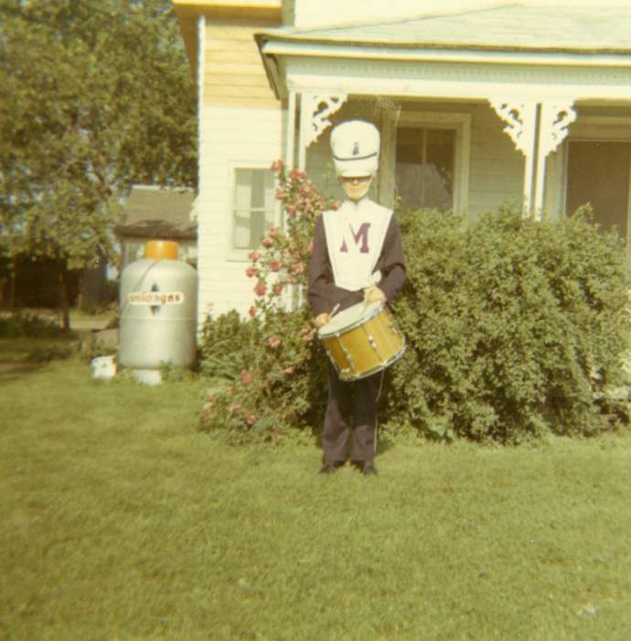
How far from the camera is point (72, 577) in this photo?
11.6 ft

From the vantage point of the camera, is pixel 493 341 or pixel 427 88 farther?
pixel 427 88

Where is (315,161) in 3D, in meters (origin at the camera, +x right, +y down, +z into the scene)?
(-0.01, -1.93, 10.21)

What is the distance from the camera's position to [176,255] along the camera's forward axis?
9727mm

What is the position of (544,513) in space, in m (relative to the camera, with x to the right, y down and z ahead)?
(1.23, 1.03, 4.50)

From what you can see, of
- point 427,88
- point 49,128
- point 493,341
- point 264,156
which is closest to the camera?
point 493,341

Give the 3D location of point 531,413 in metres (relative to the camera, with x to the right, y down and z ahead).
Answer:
(1.58, 0.68, 6.13)

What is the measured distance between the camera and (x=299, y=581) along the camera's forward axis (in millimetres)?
3547

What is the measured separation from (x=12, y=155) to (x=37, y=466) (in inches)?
629

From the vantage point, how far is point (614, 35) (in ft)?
30.2

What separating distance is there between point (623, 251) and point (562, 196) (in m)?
3.94

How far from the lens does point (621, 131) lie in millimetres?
10109

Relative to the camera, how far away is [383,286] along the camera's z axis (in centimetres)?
501

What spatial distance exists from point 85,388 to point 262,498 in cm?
446

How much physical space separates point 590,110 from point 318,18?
3.50 m

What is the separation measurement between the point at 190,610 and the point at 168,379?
598cm

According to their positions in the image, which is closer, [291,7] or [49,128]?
[291,7]

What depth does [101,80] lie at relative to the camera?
67.4ft

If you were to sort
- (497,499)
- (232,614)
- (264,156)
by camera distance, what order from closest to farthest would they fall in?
(232,614), (497,499), (264,156)

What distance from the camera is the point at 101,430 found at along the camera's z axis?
21.5 ft

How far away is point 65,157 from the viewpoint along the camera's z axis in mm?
21062

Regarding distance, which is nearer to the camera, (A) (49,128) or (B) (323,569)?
(B) (323,569)

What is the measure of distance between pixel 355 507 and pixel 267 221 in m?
6.68
